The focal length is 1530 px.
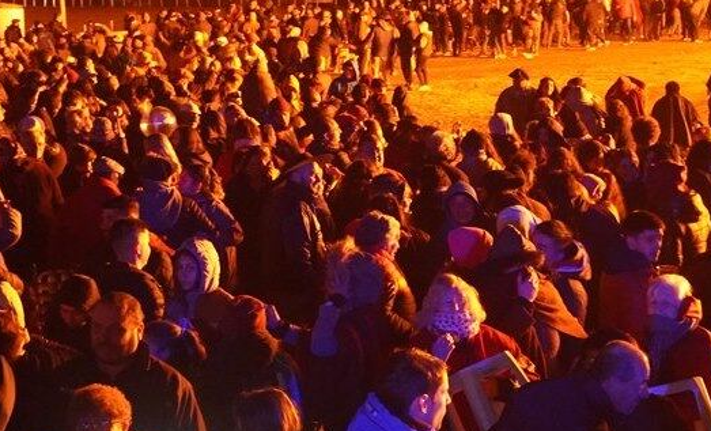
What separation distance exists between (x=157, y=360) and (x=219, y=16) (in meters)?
22.3

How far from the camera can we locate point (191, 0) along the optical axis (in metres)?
57.6

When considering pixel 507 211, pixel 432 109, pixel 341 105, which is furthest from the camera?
pixel 432 109

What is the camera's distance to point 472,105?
21.9 metres

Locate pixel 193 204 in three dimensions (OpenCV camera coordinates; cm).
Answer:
(-86, -6, 824)

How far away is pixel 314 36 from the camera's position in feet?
76.1

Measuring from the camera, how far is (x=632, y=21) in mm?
33595

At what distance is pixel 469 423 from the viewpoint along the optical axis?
499 centimetres

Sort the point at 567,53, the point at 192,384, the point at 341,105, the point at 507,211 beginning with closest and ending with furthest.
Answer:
the point at 192,384 → the point at 507,211 → the point at 341,105 → the point at 567,53

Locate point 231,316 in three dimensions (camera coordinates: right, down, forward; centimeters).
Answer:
(-43, 35, 539)

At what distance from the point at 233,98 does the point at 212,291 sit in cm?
789

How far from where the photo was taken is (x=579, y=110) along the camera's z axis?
40.2 feet

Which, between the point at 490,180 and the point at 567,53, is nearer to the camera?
the point at 490,180

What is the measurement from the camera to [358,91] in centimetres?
1463

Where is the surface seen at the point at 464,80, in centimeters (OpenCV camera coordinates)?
(184, -228, 2584)

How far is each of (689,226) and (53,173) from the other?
13.9ft

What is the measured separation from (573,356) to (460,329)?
113 cm

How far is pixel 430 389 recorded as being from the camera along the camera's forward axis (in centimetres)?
425

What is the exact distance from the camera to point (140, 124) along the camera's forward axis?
12.5 meters

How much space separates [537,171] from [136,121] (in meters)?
4.89

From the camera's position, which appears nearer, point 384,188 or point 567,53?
point 384,188

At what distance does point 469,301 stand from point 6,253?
16.4ft

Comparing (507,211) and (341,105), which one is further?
(341,105)
